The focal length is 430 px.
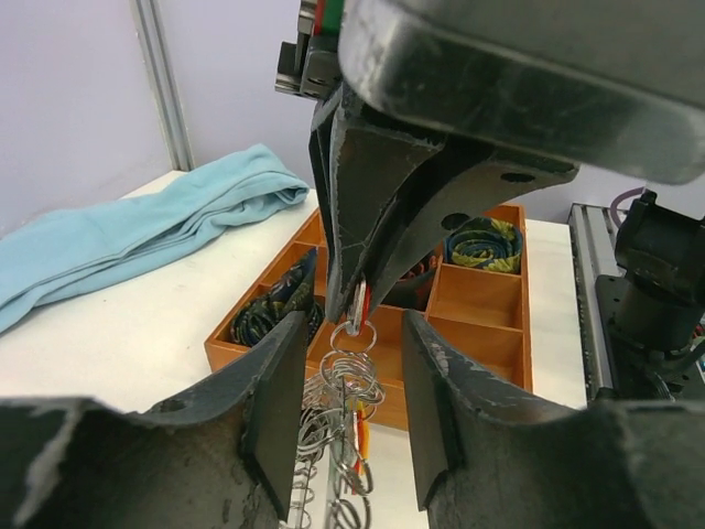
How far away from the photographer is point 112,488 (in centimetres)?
3.7

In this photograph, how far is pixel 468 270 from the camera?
17.22 inches

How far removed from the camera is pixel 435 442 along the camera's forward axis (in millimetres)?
83

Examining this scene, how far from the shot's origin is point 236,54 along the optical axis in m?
0.714

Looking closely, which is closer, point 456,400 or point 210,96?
point 456,400

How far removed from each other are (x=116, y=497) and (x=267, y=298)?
1.108 ft

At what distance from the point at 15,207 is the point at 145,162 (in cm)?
24.1

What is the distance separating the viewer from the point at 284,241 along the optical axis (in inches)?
23.02

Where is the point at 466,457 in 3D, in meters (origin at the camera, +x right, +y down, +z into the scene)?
(0.015, 0.028, 0.061)

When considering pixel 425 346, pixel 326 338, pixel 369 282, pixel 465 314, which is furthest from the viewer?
pixel 465 314

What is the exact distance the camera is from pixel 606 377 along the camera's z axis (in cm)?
37.6

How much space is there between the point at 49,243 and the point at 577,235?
0.679 m

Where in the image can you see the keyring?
[348, 400]

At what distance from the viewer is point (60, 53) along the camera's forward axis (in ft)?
1.992

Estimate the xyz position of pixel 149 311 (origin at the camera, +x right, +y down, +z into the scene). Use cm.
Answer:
(-22.8, 5.2, 46.5)

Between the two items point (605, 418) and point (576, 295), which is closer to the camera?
point (605, 418)

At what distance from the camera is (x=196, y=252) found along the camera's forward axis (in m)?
0.564

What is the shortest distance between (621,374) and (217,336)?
0.351 meters
